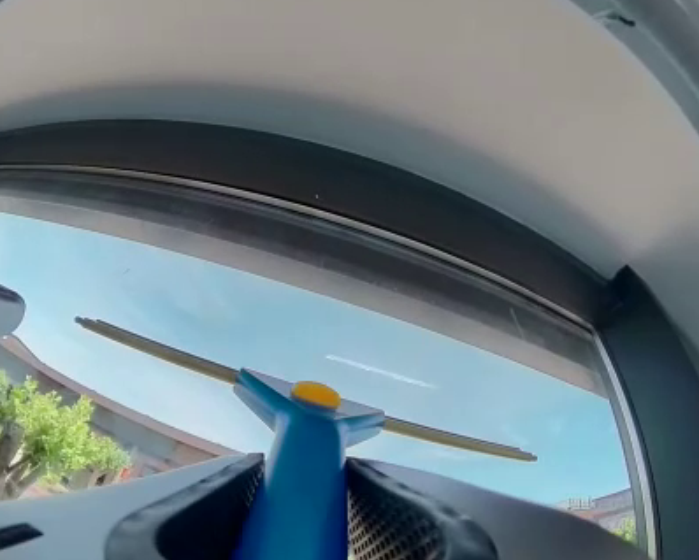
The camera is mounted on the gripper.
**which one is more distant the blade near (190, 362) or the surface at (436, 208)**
surface at (436, 208)

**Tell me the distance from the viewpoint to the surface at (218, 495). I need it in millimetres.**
56

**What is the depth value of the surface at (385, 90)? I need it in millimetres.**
296

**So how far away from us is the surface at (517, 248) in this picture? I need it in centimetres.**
37.6

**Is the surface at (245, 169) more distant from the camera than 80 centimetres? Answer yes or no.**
no

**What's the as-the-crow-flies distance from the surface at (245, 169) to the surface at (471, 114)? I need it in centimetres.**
29.5

